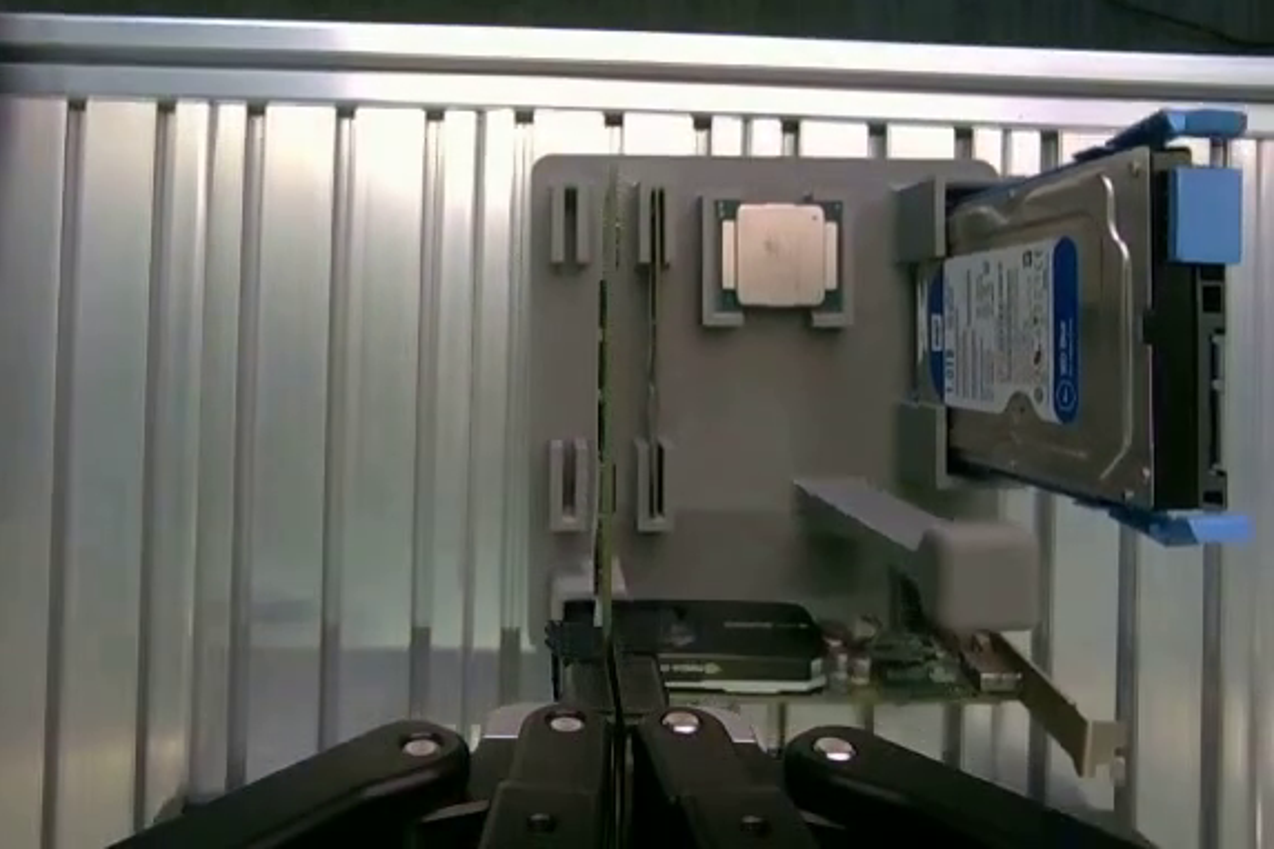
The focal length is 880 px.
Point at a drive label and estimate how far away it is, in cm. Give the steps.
Location: (1003, 332)
Edges: (997, 249), (1001, 409)
Apparent size = √((1001 − 997)² + (409 − 249)²) = 160 px
Physical size ≈ 5.7 cm
Distance from the camera = focal length × physical size ÷ apparent size = 880 × 5.7 ÷ 160 = 31.4 cm
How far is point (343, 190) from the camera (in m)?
0.39
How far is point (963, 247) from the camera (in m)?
0.34
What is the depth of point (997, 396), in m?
0.31
